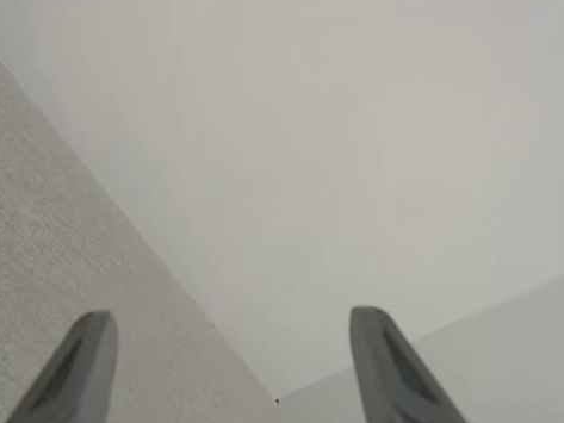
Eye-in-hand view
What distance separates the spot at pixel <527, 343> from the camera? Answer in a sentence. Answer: The spot at pixel <527, 343> has a depth from the camera of 82 cm.
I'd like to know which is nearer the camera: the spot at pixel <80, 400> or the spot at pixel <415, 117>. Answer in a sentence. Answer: Out of the spot at pixel <80, 400> and the spot at pixel <415, 117>, closest to the camera is the spot at pixel <80, 400>.
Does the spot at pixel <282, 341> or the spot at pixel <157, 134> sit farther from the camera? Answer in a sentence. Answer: Comparing the spot at pixel <157, 134> and the spot at pixel <282, 341>, the more distant object is the spot at pixel <282, 341>.
